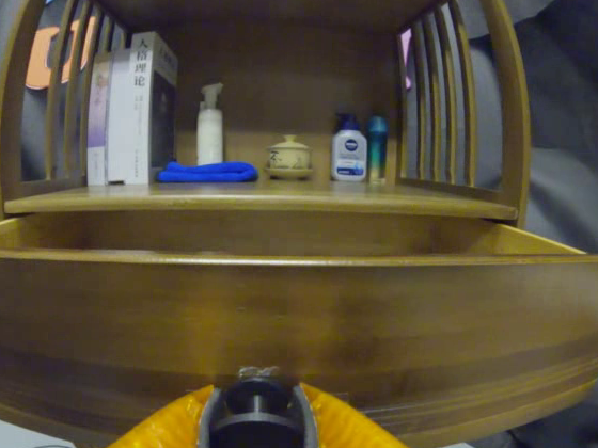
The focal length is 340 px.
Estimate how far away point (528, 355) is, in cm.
14.6
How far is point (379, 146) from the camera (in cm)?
57.3
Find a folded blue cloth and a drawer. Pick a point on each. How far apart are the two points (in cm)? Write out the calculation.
Folded blue cloth: at (206, 173), depth ~ 46.7 cm
Drawer: at (254, 332), depth ~ 13.3 cm
Gap across the image ~ 18.0 cm
Depth gap = 46.7 - 13.3 = 33.4 cm
Total distance = sqrt(gap across the image**2 + depth gap**2) = sqrt(18.0**2 + 33.4**2) = 37.9 cm
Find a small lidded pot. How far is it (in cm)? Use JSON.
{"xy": [288, 155], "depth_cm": 52.3}
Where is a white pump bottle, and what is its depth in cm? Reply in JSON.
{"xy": [209, 125], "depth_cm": 54.0}
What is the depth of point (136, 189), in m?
0.366
